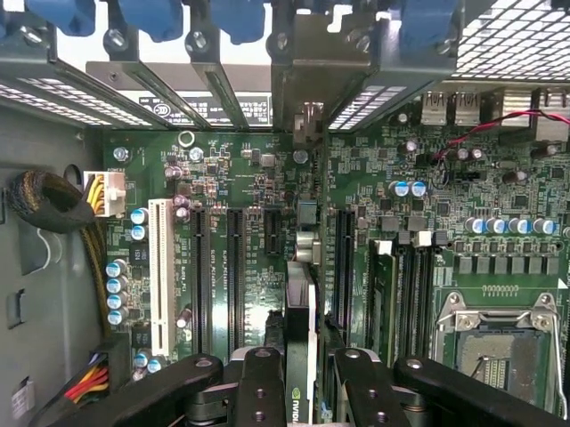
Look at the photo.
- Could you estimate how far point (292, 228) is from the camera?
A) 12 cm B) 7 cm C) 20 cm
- C
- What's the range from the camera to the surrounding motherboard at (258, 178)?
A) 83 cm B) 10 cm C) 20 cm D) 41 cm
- C
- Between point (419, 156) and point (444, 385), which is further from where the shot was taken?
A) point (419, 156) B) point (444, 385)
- A
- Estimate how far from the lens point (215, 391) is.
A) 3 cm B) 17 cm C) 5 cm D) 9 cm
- D
